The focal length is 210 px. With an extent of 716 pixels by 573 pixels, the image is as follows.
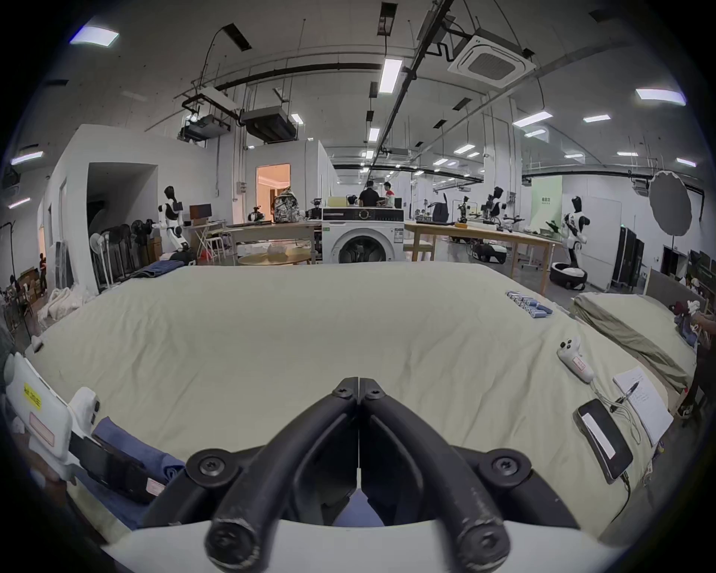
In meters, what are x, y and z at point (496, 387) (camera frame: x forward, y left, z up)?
(0.276, -0.228, -0.167)

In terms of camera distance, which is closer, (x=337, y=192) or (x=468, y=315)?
(x=468, y=315)

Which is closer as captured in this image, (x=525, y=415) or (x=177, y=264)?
(x=525, y=415)

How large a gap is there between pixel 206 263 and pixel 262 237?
290.6 cm

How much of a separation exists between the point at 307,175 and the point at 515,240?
5.78m

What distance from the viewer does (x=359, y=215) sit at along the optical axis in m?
1.41

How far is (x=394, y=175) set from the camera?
7354 mm

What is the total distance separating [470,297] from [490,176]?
677.2cm

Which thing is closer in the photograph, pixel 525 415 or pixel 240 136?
pixel 525 415

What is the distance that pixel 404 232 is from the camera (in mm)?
1492

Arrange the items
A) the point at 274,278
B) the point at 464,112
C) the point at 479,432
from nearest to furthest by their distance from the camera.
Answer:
the point at 479,432, the point at 274,278, the point at 464,112

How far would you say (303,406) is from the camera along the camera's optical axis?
10.44 inches

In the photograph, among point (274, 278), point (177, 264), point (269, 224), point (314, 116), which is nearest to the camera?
point (274, 278)

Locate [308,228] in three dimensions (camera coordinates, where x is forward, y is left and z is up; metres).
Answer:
(1.559, 0.377, 0.448)

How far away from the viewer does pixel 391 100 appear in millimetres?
5654

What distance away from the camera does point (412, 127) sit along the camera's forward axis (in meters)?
7.29

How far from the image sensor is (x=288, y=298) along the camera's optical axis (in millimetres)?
617

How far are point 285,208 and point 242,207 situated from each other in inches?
206.32

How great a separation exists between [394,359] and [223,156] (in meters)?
6.90

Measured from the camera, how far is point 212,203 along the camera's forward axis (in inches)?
193.62

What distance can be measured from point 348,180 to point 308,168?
2494mm

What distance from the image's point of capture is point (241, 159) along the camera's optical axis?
16.417 feet

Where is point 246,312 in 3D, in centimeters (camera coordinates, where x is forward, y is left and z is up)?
(52.4, 30.3, -6.9)
